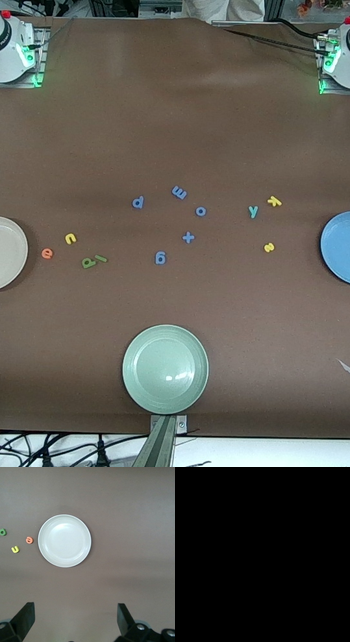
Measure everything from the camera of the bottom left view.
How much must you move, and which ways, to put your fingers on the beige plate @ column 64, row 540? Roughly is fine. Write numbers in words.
seven centimetres left, seven centimetres up and forty centimetres forward
